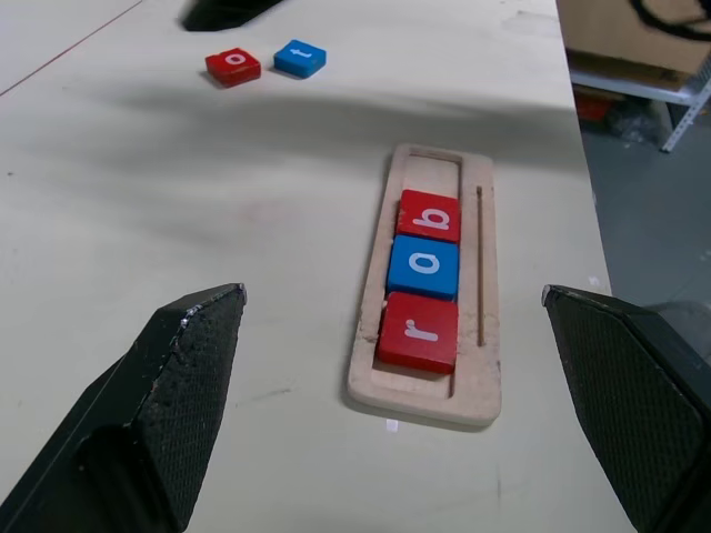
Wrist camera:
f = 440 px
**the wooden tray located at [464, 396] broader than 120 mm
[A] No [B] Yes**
A

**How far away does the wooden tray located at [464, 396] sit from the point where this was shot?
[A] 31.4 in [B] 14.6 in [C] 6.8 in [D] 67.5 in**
C

